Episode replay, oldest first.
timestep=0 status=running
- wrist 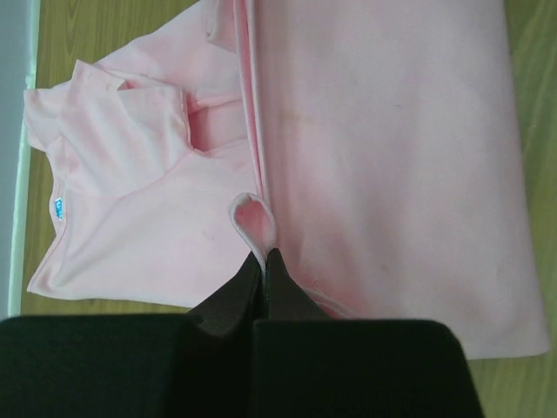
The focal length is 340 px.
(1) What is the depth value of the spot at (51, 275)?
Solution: The spot at (51, 275) lies at roughly 30.7 cm from the camera.
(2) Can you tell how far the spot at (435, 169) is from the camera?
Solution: The camera sees the spot at (435, 169) at a depth of 16.8 cm.
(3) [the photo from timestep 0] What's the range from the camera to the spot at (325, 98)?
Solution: In camera coordinates, the spot at (325, 98) has a depth of 18.1 cm.
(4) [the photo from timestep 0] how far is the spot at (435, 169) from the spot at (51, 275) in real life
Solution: Going straight from the spot at (51, 275) to the spot at (435, 169) covers 32.7 cm.
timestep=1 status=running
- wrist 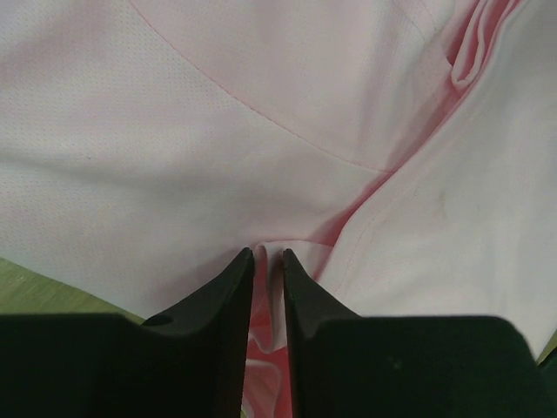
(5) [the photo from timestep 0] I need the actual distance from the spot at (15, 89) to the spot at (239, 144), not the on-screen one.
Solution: distance from the spot at (15, 89) to the spot at (239, 144) is roughly 34.2 cm
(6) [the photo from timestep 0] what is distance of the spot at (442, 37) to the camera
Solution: The depth at the spot at (442, 37) is 16.6 cm.
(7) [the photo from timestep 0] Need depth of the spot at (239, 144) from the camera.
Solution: The distance from the camera to the spot at (239, 144) is 23.2 cm.
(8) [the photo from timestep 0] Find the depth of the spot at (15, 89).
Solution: The depth of the spot at (15, 89) is 39.5 cm.
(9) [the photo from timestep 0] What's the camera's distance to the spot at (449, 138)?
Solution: The spot at (449, 138) lies at roughly 16.5 cm from the camera.
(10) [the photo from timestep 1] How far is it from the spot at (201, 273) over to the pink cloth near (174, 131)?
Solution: The estimated distance from the pink cloth near (174, 131) to the spot at (201, 273) is 6.1 cm.
